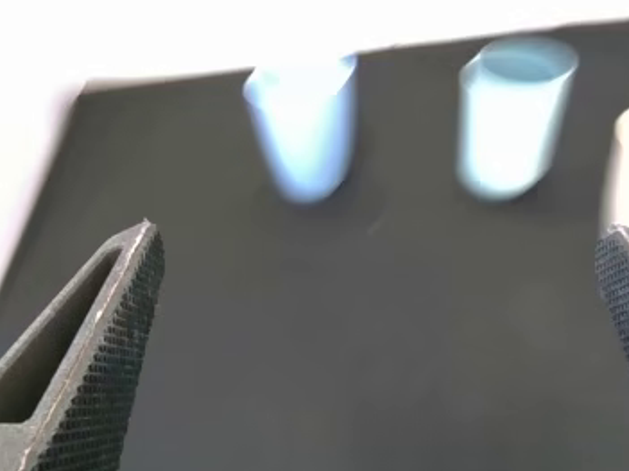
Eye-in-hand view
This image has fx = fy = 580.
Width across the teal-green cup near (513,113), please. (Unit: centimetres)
7.9 centimetres.

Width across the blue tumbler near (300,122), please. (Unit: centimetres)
8.4 centimetres.

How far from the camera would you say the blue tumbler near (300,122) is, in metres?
0.450 metres.

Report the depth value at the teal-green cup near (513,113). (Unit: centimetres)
41.5 centimetres.

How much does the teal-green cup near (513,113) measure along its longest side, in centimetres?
13.3 centimetres.

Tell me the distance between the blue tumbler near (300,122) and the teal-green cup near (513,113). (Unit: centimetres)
15.9 centimetres.

